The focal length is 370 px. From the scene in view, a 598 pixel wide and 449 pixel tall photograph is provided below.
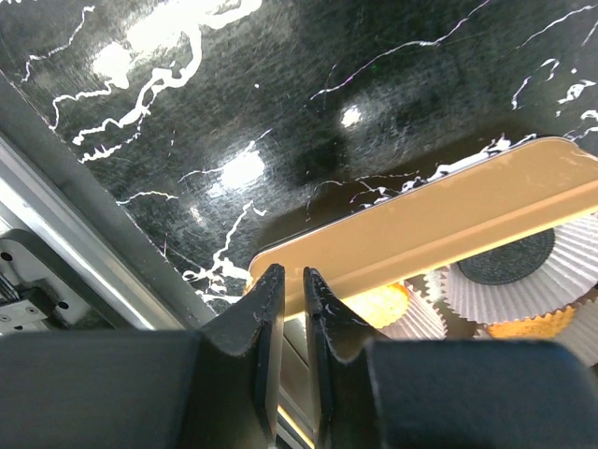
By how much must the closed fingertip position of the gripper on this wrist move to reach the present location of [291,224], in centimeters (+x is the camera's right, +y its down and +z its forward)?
(-0.3, -2.1, 4.5)

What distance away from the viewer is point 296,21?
0.145 meters

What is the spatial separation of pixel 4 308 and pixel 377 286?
22.7cm

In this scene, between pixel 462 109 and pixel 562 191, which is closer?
pixel 562 191

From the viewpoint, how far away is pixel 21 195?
189 millimetres

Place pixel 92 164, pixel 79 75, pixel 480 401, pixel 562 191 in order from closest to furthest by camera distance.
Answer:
1. pixel 480 401
2. pixel 562 191
3. pixel 79 75
4. pixel 92 164

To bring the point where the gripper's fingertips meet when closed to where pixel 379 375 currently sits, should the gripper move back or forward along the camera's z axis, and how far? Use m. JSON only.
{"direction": "back", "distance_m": 0.112}

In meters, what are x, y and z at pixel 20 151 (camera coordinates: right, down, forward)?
(-0.145, -0.040, 0.186)

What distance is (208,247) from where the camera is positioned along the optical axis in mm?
203

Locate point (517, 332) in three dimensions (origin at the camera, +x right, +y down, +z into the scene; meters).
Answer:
(0.126, 0.061, 0.210)

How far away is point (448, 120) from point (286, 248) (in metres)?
0.099

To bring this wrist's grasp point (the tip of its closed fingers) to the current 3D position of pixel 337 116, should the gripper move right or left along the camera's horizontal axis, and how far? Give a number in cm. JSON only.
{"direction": "right", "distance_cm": 1.9}

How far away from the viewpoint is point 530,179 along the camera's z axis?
0.477 feet

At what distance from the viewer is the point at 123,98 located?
0.161m

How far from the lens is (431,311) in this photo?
0.190 metres

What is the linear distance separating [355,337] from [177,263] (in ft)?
0.500

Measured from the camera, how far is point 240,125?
167 millimetres

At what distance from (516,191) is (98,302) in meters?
0.232

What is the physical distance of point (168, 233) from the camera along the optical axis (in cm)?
19.8

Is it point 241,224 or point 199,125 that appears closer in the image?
point 199,125

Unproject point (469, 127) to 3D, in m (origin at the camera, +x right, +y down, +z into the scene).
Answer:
(0.077, -0.046, 0.166)

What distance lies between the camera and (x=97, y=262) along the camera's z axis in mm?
219

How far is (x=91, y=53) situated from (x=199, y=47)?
0.046 meters

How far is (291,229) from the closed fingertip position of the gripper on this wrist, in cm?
5.0

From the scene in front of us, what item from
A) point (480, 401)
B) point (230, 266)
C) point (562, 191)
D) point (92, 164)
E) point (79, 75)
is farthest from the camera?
point (230, 266)

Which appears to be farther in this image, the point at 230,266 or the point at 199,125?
the point at 230,266

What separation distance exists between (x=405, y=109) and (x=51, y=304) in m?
0.230
